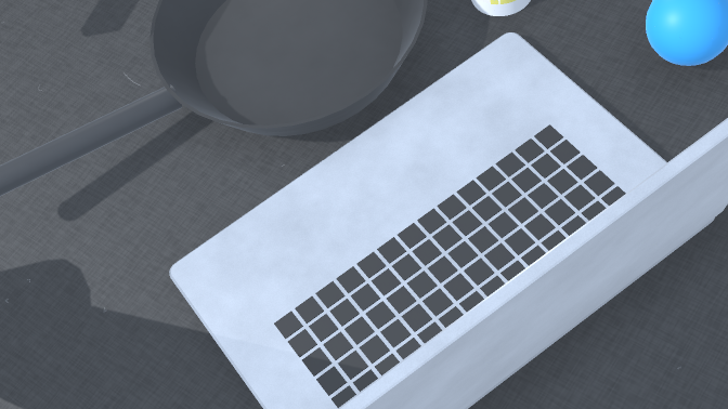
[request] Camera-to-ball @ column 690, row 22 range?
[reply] 79.5 cm
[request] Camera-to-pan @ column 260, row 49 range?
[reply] 93.4 cm
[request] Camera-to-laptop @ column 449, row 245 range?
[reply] 78.6 cm
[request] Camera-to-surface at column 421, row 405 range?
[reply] 60.6 cm
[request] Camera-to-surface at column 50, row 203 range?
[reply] 89.1 cm
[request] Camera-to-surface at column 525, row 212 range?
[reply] 78.8 cm
